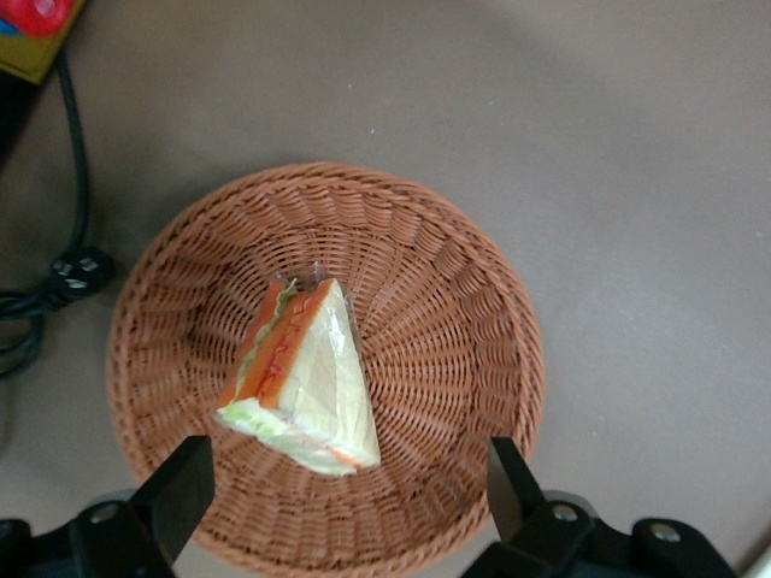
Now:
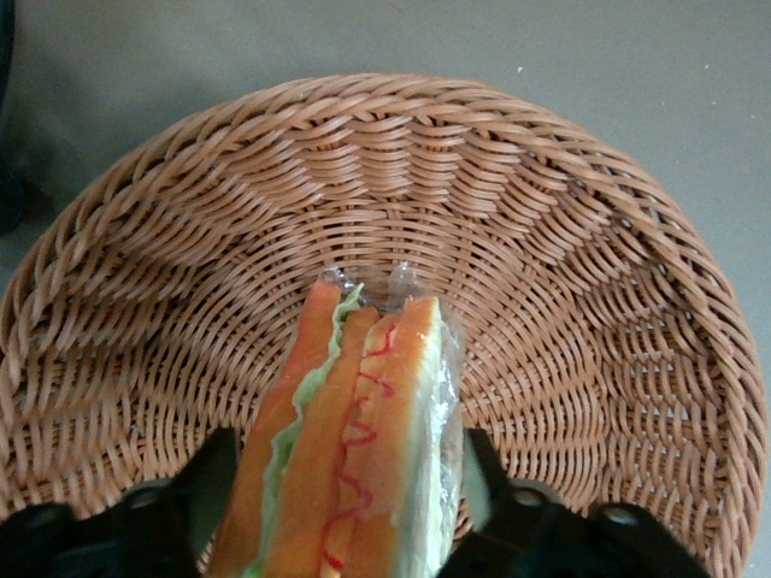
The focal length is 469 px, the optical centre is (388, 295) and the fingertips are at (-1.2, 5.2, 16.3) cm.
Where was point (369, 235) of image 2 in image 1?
[300, 249]
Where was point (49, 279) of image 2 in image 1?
[149, 273]
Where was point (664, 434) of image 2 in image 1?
[493, 336]
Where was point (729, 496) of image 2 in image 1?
[521, 363]
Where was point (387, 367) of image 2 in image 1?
[300, 319]
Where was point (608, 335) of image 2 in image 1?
[455, 282]
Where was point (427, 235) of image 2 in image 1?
[332, 243]
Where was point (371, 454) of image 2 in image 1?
[284, 354]
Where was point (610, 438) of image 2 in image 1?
[475, 347]
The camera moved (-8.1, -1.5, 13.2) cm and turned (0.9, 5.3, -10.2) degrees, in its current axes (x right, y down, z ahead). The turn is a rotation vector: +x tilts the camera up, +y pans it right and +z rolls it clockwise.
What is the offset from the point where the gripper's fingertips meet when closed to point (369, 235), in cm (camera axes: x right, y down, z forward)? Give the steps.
In image 1: (300, 249)
Lens distortion: small
With the camera's turn undone = (300, 249) rotated by (-0.9, -5.3, 10.2) degrees = (264, 236)
Parallax in x = 264 - 369 = -105 px
Pixels from centre = 264 - 388 = -124 px
Depth = (focal length × move right - pixels from centre × move ahead) / parallax = (469 × (-8.1) - (-124) × 13.2) / (-105) = (-3798.9 - (-1636.8)) / (-105) = -2162.1 / (-105) = 20.6 cm
Right of the camera = (x - centre x) × depth / focal length = (369 - 388) × 20.6 / 469 = -0.8 cm
Down from the camera = (y - centre y) × depth / focal length = (235 - 295) × 20.6 / 469 = -2.6 cm
From the fingertips = (right, down, depth) - fingertips = (-0.8, -2.6, 20.6) - (-1.2, 5.2, 16.3) = (0.4, -7.8, 4.3) cm
Is that point where the fingertips would close? no
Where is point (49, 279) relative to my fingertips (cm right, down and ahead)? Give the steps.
In image 1: (149, 273)
Lens distortion: too large to triangulate
Depth ≈ 15.5 cm
Right of the camera = (x - centre x) × depth / focal length = (49 - 388) × 15.5 / 469 = -11.2 cm
Down from the camera = (y - centre y) × depth / focal length = (279 - 295) × 15.5 / 469 = -0.5 cm
From the fingertips = (right, down, depth) - fingertips = (-11.2, -0.5, 15.5) - (-1.2, 5.2, 16.3) = (-10.0, -5.7, -0.8) cm
Is that point where the fingertips would close? no
